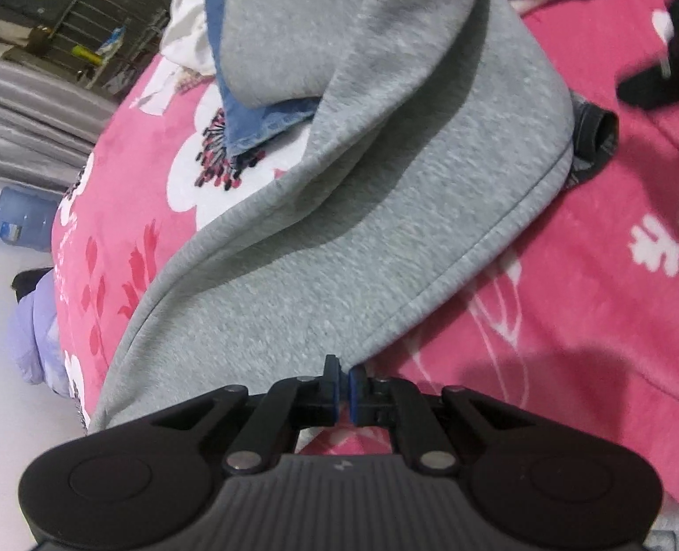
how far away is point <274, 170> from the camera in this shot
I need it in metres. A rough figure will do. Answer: 0.22 m
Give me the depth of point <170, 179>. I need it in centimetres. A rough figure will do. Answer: 29 cm
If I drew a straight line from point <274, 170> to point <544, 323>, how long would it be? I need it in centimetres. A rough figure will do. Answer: 19 cm
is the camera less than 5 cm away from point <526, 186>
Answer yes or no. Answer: No
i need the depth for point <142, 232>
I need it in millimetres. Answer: 302 mm
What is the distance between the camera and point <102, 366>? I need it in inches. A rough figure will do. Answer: 12 in
